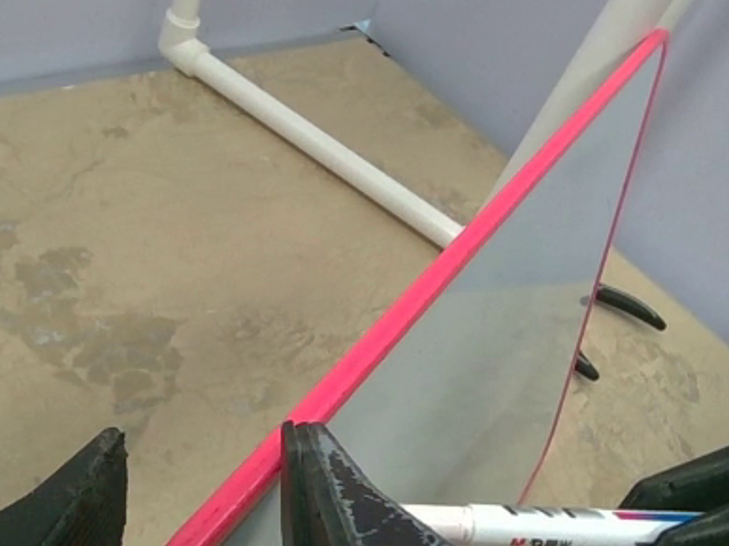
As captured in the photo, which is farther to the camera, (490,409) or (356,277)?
(356,277)

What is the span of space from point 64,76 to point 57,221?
0.698 ft

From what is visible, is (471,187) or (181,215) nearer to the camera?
(181,215)

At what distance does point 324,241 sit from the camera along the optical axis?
68.2 cm

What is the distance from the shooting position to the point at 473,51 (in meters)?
0.964

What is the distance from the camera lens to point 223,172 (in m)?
0.693

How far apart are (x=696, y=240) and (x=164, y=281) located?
559mm

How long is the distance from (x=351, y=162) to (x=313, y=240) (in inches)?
3.86

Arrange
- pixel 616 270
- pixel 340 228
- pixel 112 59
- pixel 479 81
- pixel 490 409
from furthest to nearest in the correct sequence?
pixel 479 81 > pixel 616 270 > pixel 112 59 > pixel 340 228 > pixel 490 409

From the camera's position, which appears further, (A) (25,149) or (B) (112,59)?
(B) (112,59)

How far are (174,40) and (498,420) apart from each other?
0.568 meters

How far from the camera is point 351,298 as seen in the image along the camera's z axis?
646 mm

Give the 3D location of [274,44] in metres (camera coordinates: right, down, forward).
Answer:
(-0.104, -0.257, 0.916)

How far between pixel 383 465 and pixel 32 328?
14.03 inches

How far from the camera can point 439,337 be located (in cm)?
22.1

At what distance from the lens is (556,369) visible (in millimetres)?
378

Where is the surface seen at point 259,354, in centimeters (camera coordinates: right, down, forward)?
(-7.5, 5.7, 56.1)

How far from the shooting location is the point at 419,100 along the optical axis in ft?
3.036

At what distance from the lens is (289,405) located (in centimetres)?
54.2

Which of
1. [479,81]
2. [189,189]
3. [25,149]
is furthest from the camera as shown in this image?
[479,81]

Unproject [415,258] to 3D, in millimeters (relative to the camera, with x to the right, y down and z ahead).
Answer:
(42, -12, 716)

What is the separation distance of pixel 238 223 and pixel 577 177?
389 mm

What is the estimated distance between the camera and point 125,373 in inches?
19.83
